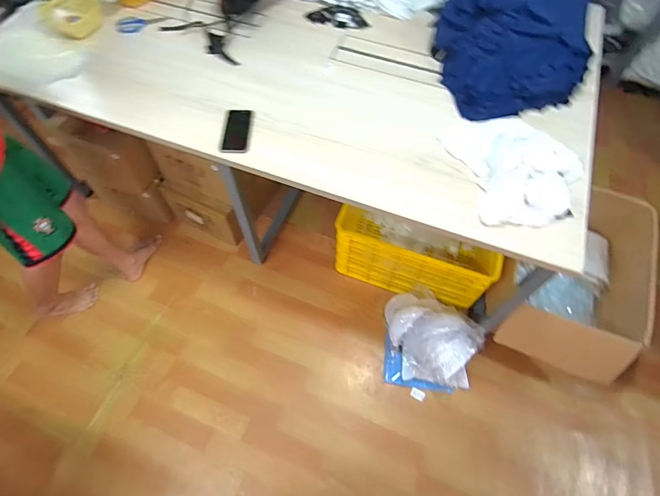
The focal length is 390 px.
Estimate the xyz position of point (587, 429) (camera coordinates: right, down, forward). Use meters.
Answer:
(0.933, 0.657, 1.400)

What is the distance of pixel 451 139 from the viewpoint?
1148 mm

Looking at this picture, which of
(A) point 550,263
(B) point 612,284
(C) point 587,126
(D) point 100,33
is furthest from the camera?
(B) point 612,284

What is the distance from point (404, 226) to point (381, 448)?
93.8 centimetres

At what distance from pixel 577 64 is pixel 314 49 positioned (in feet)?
2.720

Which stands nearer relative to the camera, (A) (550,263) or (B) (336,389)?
(A) (550,263)

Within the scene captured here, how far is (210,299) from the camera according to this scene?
1.676 meters

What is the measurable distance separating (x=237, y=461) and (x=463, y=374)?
2.835ft

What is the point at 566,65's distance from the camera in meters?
1.130

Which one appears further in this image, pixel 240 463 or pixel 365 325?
pixel 365 325

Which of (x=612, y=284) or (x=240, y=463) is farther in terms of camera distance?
(x=612, y=284)

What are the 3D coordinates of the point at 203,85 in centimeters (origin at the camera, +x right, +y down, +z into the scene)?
(-40.6, -52.3, 124.4)

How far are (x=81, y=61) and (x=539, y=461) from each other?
2099 millimetres

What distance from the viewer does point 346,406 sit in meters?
1.441

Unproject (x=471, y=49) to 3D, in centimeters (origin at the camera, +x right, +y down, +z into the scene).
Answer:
(44.5, -62.2, 121.3)

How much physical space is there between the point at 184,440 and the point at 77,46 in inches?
56.48

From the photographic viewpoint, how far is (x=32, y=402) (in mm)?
1464

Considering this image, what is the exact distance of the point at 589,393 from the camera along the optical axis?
142.7cm

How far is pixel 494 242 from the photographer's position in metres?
0.974

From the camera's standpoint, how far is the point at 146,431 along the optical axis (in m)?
1.417

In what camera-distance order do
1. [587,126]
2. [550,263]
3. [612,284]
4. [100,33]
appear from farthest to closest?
1. [612,284]
2. [100,33]
3. [587,126]
4. [550,263]

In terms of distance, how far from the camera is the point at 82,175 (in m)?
1.824

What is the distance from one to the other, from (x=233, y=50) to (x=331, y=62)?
0.337 m
